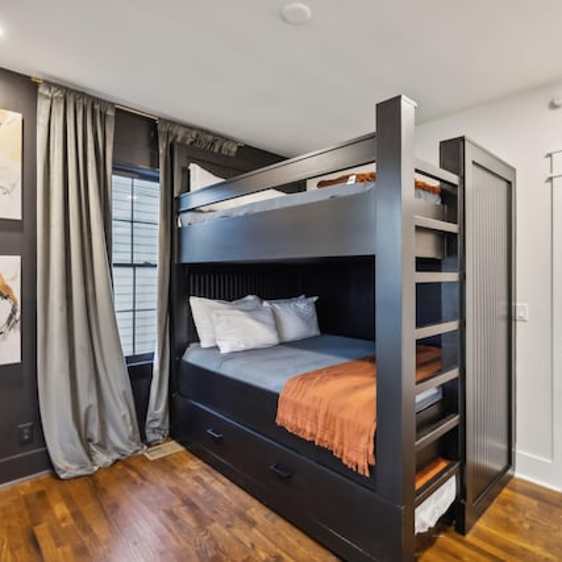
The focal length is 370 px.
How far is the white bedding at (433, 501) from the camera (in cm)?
174.0
